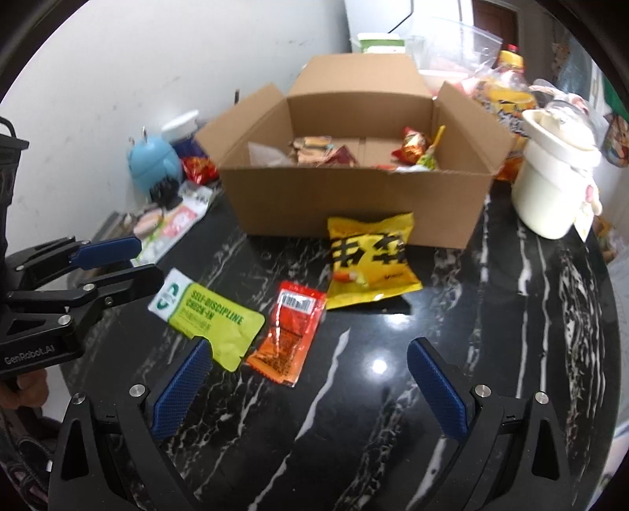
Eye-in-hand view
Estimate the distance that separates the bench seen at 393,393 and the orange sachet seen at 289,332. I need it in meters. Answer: 0.088m
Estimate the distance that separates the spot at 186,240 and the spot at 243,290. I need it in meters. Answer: 0.120m
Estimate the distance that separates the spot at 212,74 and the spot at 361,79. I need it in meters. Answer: 0.321m
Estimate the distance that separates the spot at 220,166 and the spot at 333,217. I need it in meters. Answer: 0.113m
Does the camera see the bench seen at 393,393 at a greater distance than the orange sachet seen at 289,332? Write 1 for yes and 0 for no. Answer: 0
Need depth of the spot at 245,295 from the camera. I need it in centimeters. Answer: 21.2cm
